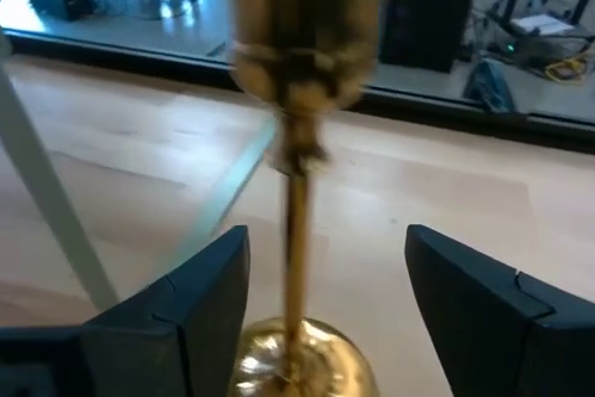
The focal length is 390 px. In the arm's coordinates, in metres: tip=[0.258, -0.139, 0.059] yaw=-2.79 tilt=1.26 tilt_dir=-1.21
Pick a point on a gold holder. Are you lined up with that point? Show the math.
Gold holder: at (305, 7)
Spot straight below the gripper: (331, 350)
Gap right in the picture ≈ -0.008 m
Gap up in the picture ≈ -0.007 m (measured in the arm's xy plane; from this camera angle, the point appears above the landing spot)
Picture right, in the arm's axes = (cos(yaw), sin(yaw)) = (cos(-2.79), sin(-2.79)) = (-0.939, -0.344)
Picture up, in the arm's axes = (-sin(yaw), cos(yaw)) = (0.344, -0.939)
Move = gap right × picture right + gap up × picture up = -0.008 × (-0.939, -0.344) + (-0.007) × (0.344, -0.939) = (0.005, 0.009) m
Goal = tip + move = (0.258, -0.139) + (0.005, 0.009) = (0.263, -0.130) m
Distance to move = √(0.005² + 0.009²) = 0.010 m
Lined up (within 0.02 m)? 0.010 < 0.02, so yes
